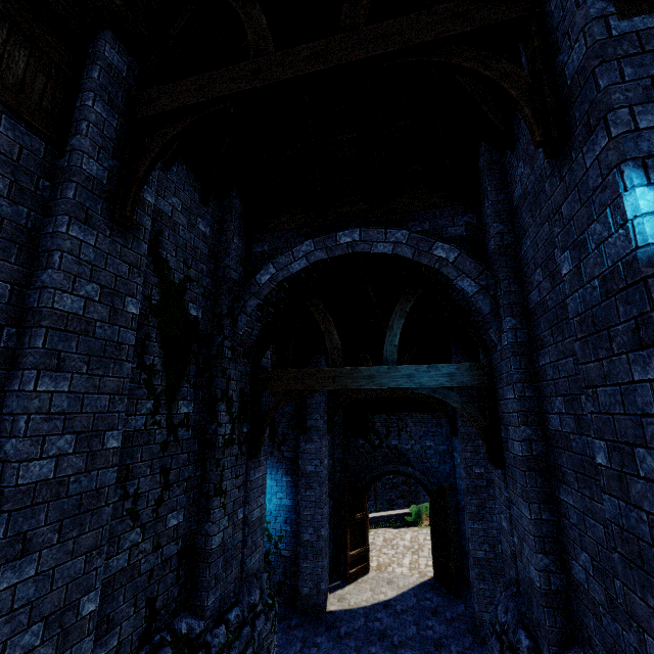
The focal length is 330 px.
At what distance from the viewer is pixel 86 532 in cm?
314

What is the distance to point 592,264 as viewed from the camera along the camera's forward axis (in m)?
2.34

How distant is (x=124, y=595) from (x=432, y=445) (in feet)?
38.3

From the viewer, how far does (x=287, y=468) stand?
1154cm

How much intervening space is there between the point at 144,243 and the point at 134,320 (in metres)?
0.98

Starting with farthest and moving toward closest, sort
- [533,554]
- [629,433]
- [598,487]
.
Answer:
[533,554]
[598,487]
[629,433]

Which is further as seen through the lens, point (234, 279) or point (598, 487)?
point (234, 279)

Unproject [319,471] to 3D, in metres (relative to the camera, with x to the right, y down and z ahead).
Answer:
(-0.26, 4.85, 10.96)

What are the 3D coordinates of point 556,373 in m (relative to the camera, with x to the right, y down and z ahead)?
(2.62, 0.53, 3.73)

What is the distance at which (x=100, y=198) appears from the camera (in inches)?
139

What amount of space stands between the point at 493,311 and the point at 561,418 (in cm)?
176

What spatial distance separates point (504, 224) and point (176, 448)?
5.94m

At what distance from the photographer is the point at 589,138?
89.7 inches

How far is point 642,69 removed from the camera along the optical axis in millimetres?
2064

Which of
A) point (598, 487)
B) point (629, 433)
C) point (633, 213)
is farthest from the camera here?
point (598, 487)

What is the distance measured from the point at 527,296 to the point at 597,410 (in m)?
2.43

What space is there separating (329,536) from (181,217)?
12191mm

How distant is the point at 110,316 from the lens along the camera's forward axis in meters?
3.55

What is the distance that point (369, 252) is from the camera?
564 cm

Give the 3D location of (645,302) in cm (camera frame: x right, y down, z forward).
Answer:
(179, -14, 184)

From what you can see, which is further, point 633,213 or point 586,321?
point 586,321

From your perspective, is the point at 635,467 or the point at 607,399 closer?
the point at 635,467

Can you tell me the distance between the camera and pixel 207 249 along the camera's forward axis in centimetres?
588
